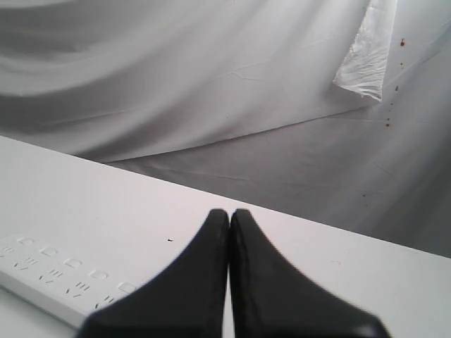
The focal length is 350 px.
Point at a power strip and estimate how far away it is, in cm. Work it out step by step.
Position in the image: (65, 285)
Edges: (45, 311), (71, 256)
Size in the image = √((71 − 45)² + (311 − 256)²) = 61 px
Physical size ≈ 7.6 cm
Distance from the camera = focal length × physical size / size in the image = 350 × 7.6 / 61 = 43.6 cm
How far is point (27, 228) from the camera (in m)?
0.548
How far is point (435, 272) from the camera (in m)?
0.585
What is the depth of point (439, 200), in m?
1.106
